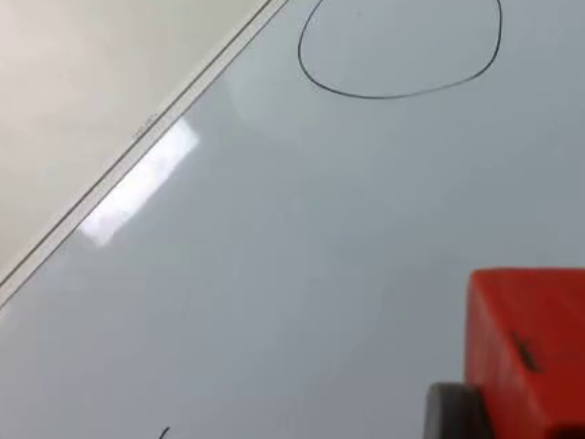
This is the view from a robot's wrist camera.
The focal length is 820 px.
how far away is the drawn circle near [401, 25] from the camera in this shot
A. 296 mm
B. 541 mm
B

depth of the point at [332, 351]
A. 733 mm
B. 447 mm
B

How far off is the drawn circle near [401, 25] from the point at [332, 202]?
A. 138 mm
B. 201 mm
A

Please report the distance between the lens and the whiteboard near [314, 255].
A. 131 mm
B. 249 mm
C. 474 mm
C

Depth estimate for the point at [500, 317], please.
A. 64 mm
B. 102 mm
B

What is the depth value of the point at [455, 75]?
A. 280 mm
B. 518 mm
B

